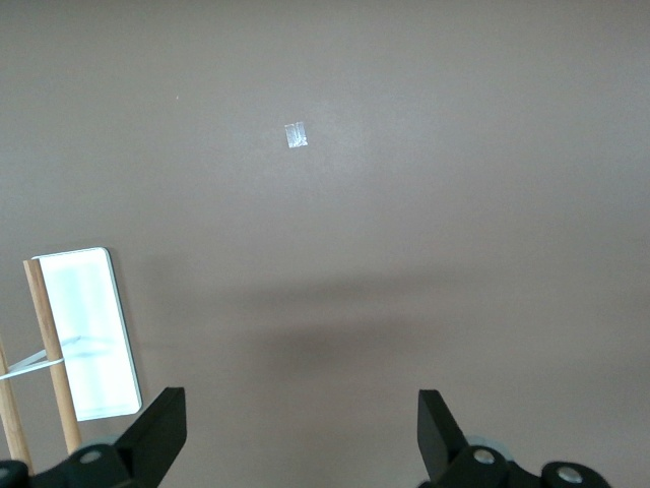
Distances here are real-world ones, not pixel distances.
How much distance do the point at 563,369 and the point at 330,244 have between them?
375 mm

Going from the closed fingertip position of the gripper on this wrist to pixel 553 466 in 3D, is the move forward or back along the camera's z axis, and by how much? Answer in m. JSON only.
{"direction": "back", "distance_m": 0.065}

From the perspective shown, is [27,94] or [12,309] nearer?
[27,94]

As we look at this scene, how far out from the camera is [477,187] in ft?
1.719

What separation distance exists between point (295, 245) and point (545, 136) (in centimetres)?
36.2

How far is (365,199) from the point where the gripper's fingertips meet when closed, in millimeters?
390

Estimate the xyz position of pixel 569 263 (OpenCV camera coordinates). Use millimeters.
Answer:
(330, 21, 535)

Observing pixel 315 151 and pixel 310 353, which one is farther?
pixel 310 353

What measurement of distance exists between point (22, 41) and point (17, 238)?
26.0 centimetres

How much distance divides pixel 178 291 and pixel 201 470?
27.3 cm

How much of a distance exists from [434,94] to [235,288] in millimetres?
371

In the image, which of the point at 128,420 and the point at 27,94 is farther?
the point at 128,420

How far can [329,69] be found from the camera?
508mm

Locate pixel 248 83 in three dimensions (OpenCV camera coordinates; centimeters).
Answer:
(-10.4, -21.5, 51.2)

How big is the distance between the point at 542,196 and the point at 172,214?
50.1 cm

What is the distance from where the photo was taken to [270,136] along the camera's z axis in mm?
520

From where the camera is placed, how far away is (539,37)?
1.637ft

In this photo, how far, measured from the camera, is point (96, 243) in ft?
1.776

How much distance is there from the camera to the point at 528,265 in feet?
1.758

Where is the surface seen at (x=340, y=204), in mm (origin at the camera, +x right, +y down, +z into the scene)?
(17, -58, 530)

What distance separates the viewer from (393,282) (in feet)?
1.777

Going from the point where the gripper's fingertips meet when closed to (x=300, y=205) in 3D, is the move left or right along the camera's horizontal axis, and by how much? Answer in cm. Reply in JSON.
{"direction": "left", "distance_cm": 2.7}

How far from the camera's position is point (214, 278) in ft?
1.787

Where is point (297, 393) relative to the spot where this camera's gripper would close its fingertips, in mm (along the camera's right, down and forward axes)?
(-34, 147, 400)

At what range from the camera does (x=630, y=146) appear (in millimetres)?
514
